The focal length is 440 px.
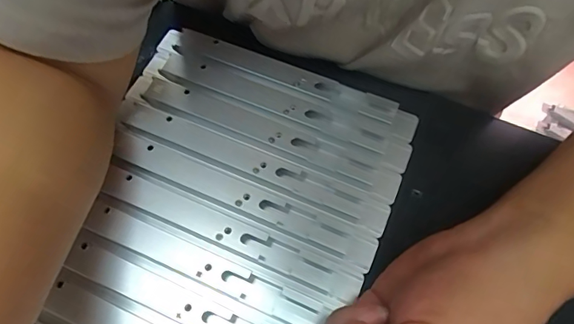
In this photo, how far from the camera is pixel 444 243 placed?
23.6 centimetres

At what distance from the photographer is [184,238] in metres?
0.283

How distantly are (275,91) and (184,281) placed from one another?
152 mm

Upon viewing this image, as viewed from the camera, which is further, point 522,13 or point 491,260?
point 522,13

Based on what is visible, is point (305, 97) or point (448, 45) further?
point (305, 97)

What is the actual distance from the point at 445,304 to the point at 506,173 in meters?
0.173

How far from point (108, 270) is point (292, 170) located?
13.3 centimetres

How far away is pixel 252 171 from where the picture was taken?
1.000 feet

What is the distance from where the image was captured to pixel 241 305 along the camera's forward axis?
0.270m

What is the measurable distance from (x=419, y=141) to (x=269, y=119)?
11.3 centimetres

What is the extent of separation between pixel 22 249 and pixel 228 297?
11.7 cm

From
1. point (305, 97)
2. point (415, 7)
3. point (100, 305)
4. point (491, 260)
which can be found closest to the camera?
point (491, 260)

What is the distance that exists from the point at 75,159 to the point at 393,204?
20.4cm

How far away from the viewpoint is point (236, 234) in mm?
285

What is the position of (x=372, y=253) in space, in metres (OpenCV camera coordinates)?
(0.056, 0.060, 0.291)

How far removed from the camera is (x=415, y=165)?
0.321 m

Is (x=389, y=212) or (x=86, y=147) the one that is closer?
(x=86, y=147)

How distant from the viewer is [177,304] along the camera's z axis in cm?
26.5

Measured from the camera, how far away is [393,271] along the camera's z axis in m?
0.249

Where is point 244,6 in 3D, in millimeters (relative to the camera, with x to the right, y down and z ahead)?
(-30, -110, 315)

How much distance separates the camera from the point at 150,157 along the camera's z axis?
1.022ft

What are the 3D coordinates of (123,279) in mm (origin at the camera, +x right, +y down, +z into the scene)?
(-98, 70, 265)

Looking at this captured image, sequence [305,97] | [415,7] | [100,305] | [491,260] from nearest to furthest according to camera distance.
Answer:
[491,260], [100,305], [415,7], [305,97]
